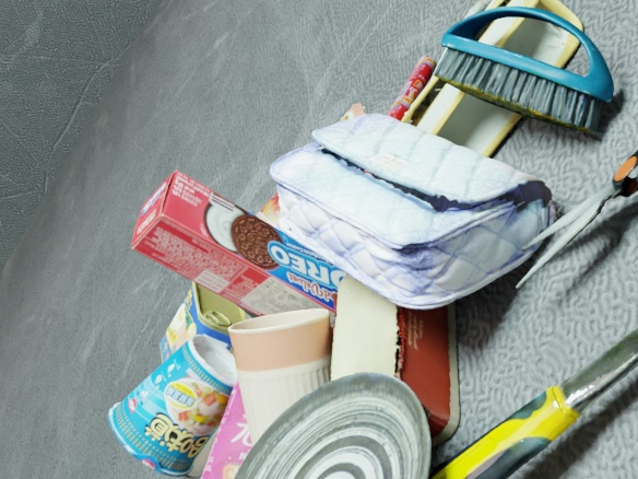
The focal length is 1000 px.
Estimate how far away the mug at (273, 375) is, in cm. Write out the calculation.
Endpoints: (254, 317), (254, 442)
Real size: about 10.3 cm
Size in the image = 442 - 317 = 125 px
Depth = focal length * real size / size in the image = 1000 * 10.3 / 125 = 82.4 cm
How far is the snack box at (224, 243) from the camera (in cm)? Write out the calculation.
Endpoints: (144, 203), (335, 310)
Real size: about 18.8 cm
Size in the image = sqrt((335 - 144)^2 + (310 - 203)^2) = 219 px
Depth = focal length * real size / size in the image = 1000 * 18.8 / 219 = 85.8 cm
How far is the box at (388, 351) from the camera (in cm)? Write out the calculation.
Endpoints: (342, 280), (440, 444)
Real size: about 14.5 cm
Size in the image = sqrt((440 - 342)^2 + (444 - 280)^2) = 191 px
Depth = focal length * real size / size in the image = 1000 * 14.5 / 191 = 75.9 cm
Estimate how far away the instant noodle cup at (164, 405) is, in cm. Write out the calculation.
Endpoints: (125, 449), (232, 354)
Real size: about 13.5 cm
Size in the image = sqrt((232 - 125)^2 + (449 - 354)^2) = 143 px
Depth = focal length * real size / size in the image = 1000 * 13.5 / 143 = 94.4 cm
